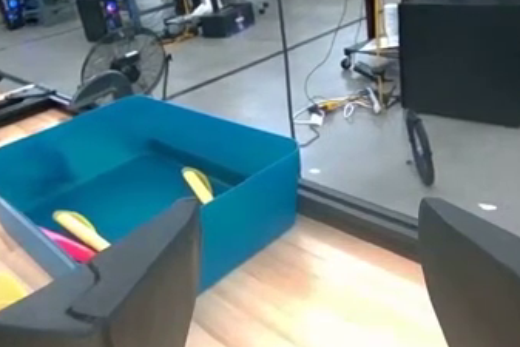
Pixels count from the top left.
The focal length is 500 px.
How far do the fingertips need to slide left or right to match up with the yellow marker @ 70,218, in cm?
Lining my fingers up with the yellow marker @ 70,218 takes a sideways move of 17.9cm to the left.
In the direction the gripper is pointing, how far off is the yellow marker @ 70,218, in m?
The fingertips would come level with the yellow marker @ 70,218 after a forward move of 0.281m.
